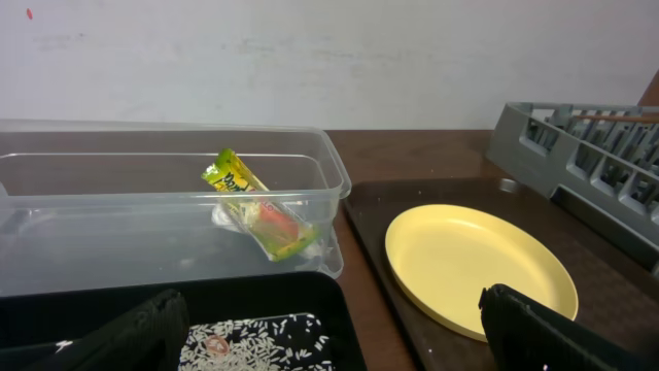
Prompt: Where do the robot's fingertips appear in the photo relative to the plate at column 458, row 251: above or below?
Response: below

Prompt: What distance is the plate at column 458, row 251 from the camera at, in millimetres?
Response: approx. 368 mm

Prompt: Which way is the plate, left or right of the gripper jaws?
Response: right

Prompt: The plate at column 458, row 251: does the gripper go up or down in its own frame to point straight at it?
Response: down

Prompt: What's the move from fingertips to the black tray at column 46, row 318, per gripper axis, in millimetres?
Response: left by 196 mm; down by 111 mm; forward by 93 mm

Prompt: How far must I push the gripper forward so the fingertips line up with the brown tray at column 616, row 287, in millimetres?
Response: approx. 199 mm

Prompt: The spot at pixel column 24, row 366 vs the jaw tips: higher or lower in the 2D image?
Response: lower

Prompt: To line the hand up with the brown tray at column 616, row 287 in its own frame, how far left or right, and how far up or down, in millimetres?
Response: right by 302 mm; down by 179 mm

